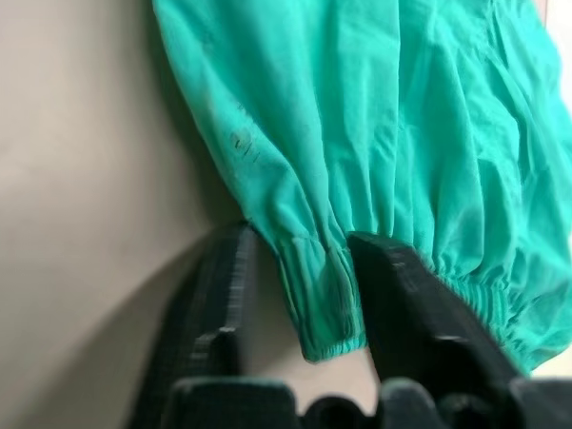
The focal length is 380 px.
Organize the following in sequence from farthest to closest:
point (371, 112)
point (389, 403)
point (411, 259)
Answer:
point (371, 112)
point (411, 259)
point (389, 403)

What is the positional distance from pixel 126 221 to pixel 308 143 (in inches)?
1.95

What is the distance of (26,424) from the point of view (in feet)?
0.247

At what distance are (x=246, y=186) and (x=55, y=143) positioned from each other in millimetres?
44

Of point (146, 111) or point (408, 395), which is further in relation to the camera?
point (146, 111)

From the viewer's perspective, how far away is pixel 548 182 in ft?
0.568

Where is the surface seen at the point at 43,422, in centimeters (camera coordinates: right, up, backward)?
(-5.1, -4.4, -7.7)

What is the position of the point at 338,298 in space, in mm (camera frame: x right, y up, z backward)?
(14, -21, -96)

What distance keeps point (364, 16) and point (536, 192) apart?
0.394ft

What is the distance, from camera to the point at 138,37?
97mm

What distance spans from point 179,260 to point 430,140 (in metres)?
0.099

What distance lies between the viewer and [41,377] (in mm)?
77

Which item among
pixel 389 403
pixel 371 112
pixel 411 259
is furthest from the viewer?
pixel 371 112

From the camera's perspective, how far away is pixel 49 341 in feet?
0.259

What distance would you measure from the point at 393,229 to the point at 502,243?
5.8 centimetres

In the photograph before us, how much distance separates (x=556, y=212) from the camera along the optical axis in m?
0.175

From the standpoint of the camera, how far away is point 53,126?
0.083 metres

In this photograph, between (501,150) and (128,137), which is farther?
(501,150)

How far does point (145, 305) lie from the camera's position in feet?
0.302

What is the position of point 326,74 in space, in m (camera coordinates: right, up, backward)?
(0.012, 0.041, -0.110)

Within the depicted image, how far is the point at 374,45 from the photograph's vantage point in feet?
0.379

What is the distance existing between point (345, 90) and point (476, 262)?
0.273ft

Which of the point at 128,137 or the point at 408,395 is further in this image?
the point at 128,137
